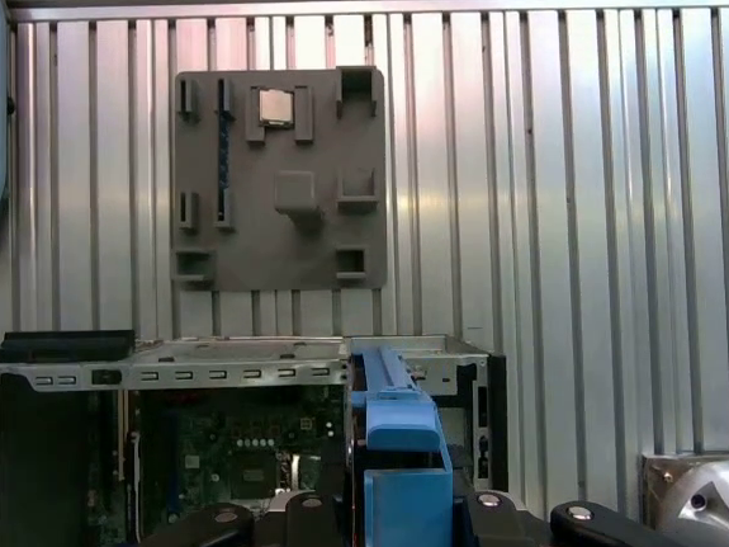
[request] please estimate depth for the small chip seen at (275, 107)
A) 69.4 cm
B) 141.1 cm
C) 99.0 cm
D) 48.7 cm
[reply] D
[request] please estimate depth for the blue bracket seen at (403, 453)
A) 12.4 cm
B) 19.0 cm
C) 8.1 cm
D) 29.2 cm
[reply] A
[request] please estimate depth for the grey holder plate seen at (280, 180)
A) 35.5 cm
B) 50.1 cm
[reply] A
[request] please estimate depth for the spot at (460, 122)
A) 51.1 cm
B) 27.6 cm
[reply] A
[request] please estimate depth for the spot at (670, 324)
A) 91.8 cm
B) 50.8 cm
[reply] B
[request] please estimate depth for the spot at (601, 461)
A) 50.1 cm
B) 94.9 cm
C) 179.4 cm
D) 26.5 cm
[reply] A
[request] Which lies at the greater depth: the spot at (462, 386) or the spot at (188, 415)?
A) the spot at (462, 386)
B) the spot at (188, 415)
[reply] B
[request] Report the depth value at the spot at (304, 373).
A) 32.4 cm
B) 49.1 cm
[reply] A
